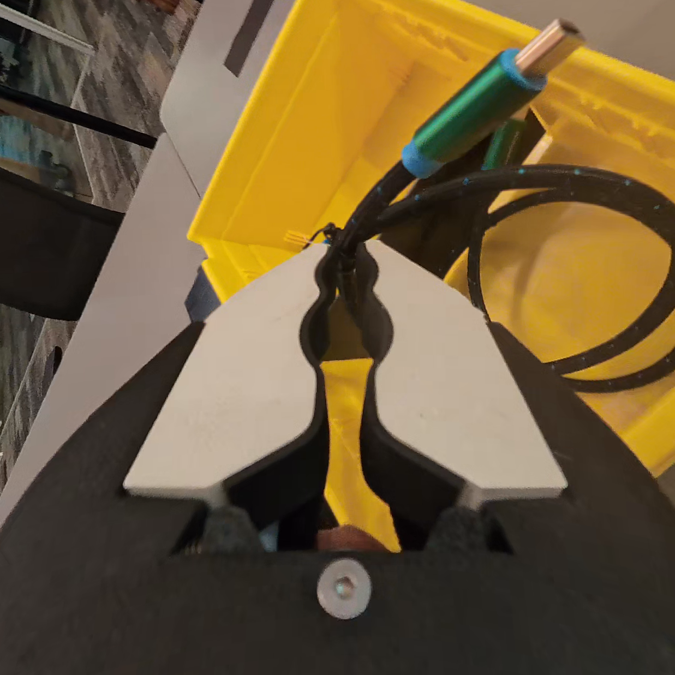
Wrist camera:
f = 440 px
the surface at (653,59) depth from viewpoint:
0.207 meters
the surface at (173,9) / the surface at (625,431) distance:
2.966 meters
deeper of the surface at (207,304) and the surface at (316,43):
the surface at (207,304)
